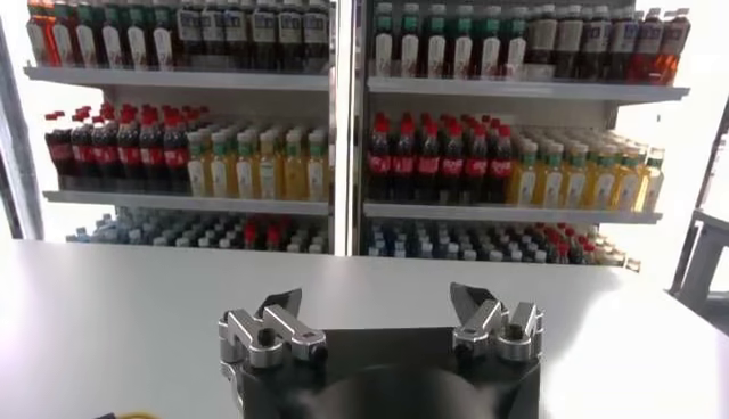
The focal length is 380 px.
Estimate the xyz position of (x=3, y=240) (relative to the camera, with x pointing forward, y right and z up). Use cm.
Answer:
(61.7, -59.9, -4.4)

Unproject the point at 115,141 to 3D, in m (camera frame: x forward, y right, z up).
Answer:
(1.111, -0.751, 0.214)

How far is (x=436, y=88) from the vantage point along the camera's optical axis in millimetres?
1021

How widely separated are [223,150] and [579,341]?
3.323 feet

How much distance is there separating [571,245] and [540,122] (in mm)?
469

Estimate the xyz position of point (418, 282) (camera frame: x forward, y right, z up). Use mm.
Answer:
(534, 70, -97)

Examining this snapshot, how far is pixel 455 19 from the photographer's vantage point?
3.345 ft

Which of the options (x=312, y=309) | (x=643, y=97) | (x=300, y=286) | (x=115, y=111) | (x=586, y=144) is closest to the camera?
(x=312, y=309)

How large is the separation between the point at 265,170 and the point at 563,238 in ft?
3.180

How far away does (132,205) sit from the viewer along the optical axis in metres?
1.141

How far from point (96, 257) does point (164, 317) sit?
229 millimetres

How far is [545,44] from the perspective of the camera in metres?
1.016

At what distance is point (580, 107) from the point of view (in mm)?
1357

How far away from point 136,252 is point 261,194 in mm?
558

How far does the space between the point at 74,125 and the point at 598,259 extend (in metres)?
1.647

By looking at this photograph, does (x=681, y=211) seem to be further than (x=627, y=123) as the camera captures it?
No

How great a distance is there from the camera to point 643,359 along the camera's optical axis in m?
0.395

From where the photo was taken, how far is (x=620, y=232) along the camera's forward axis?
4.366 feet

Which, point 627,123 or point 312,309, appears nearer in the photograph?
point 312,309

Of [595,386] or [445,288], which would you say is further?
[445,288]

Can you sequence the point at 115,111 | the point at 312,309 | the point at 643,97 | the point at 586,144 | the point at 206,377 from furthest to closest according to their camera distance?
the point at 115,111 → the point at 586,144 → the point at 643,97 → the point at 312,309 → the point at 206,377

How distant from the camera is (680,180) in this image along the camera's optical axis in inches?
43.31

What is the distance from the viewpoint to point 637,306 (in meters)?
0.492
